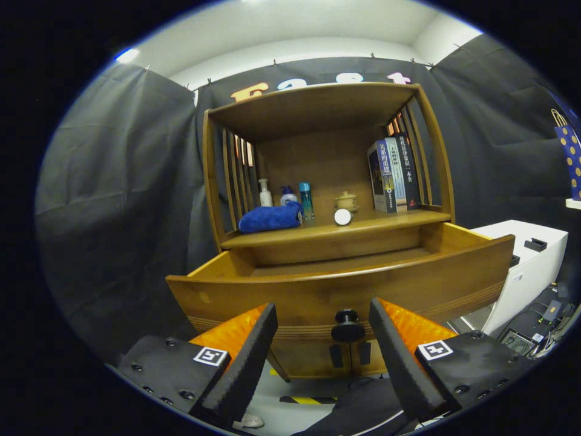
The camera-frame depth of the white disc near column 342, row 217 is 43.7 centimetres.
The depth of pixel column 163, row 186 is 85.6 centimetres.
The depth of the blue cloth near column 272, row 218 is 53.3 centimetres.
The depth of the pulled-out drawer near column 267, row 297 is 22.5 centimetres.
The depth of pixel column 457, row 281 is 17.6 centimetres.
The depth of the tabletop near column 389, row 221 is 39.8 centimetres.
